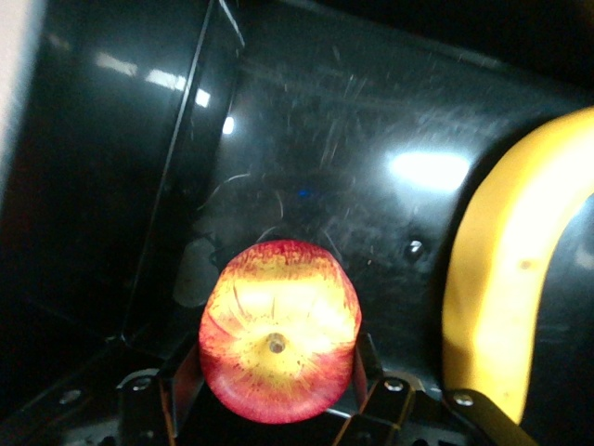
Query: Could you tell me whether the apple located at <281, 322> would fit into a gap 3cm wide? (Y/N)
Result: N
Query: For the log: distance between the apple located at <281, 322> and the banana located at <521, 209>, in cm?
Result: 12.1cm
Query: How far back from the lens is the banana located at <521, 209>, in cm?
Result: 16.3cm
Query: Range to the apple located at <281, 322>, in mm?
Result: 128mm
